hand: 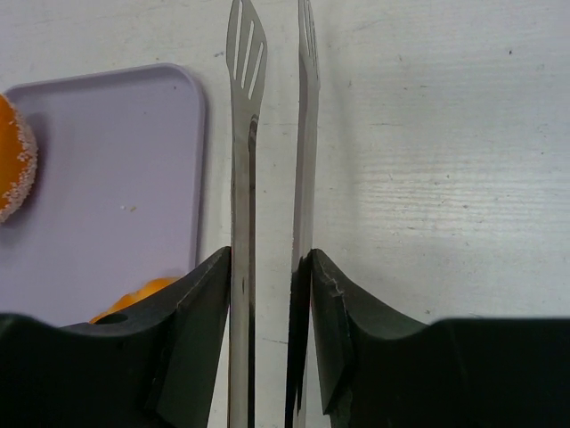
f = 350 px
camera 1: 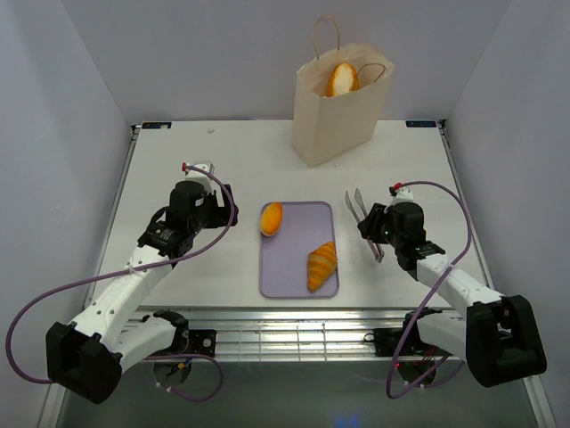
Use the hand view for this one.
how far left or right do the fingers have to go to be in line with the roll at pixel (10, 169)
205 mm to the left, approximately.

